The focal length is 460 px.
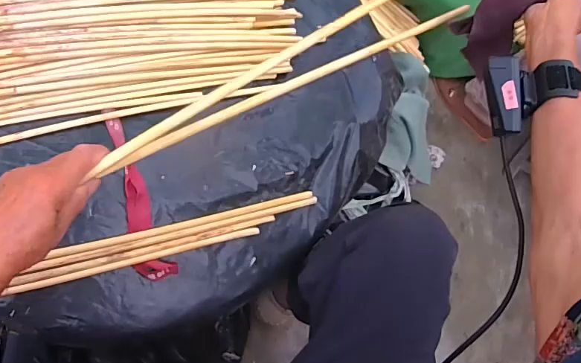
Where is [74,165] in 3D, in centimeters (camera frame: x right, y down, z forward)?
(-15.7, -0.9, 30.9)

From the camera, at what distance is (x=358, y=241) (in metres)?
0.514

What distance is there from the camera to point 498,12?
0.428 metres

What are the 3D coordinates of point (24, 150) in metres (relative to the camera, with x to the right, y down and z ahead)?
(-0.328, -0.034, 0.500)

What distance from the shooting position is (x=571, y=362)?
0.718ft

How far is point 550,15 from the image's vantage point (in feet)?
1.229

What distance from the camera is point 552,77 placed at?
34.6 cm

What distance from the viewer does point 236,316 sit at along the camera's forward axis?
2.623 feet

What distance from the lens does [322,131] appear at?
0.655 m

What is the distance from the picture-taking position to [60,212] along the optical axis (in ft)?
1.006

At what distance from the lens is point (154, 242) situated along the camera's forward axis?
1.771ft

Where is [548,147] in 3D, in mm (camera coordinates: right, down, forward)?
(215, -23, 337)
